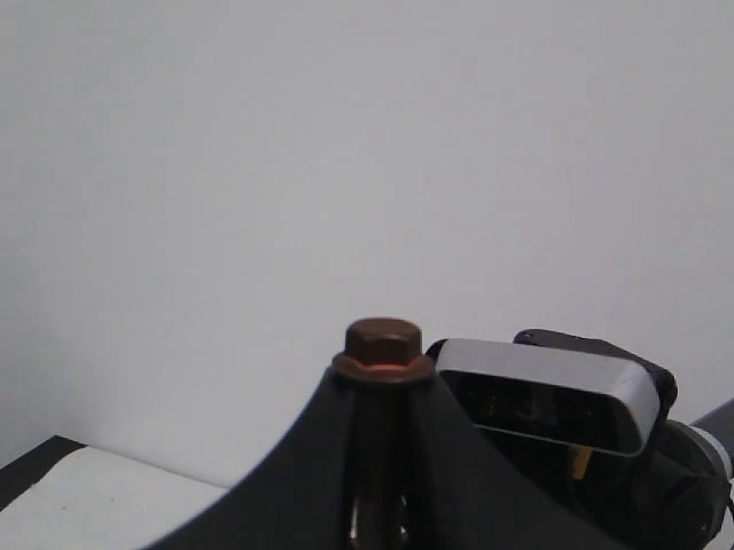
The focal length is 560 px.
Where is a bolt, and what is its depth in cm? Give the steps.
Position in the image: (381, 343)
Edges: (345, 341), (421, 341)
Size in the image = 421 − 345 = 76 px
True size ≈ 1.5 cm
Depth = focal length × true size / size in the image = 560 × 1.5 / 76 = 11.1 cm
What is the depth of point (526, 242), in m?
0.556
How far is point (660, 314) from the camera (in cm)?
55.1
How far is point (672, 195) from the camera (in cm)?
52.3
